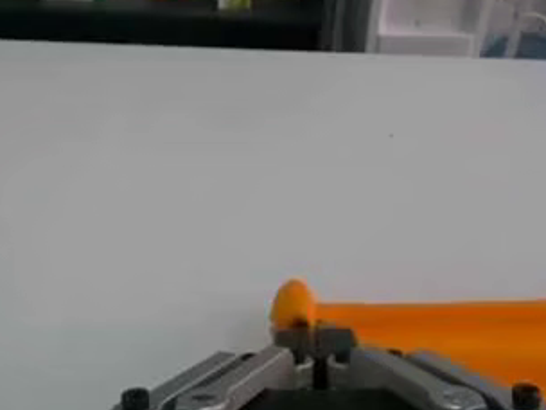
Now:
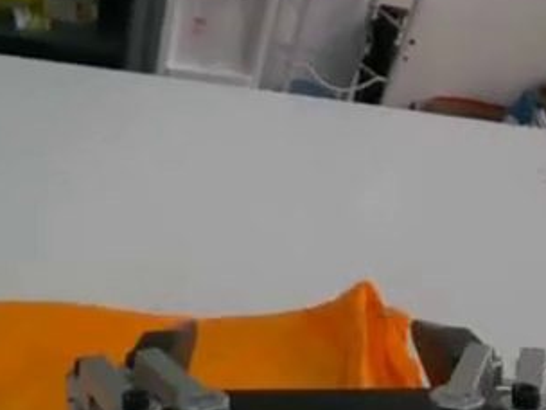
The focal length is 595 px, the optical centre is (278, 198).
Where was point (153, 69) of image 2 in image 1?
[361, 39]
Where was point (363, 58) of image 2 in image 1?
out of view
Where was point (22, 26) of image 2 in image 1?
[223, 5]
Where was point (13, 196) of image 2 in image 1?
[341, 277]
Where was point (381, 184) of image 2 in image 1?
out of view
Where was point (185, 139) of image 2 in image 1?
[535, 152]
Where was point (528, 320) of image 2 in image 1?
out of view
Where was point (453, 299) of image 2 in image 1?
out of view
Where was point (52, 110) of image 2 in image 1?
[344, 123]
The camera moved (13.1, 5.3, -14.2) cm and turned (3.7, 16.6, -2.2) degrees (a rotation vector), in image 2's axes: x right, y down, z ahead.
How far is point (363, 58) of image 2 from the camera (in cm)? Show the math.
Match in image 1: out of view, so can't triangulate
Estimated depth ≈ 203.9 cm
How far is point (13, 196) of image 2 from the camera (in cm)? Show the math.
Match in image 1: (341, 277)
Lens distortion: small
Without the rotation = (341, 277) rotated by (-3.7, -16.6, 2.2) degrees = (163, 317)
Parallax in x = 163 - 13 = 150 px
Pixels from centre = 163 - 278 = -115 px
Depth = (focal length * move right - pixels from centre * move ahead) / parallax = (595 * 13.1 - (-115) * (-14.2)) / 150 = (7794.5 - 1633) / 150 = 6161.5 / 150 = 41.1 cm
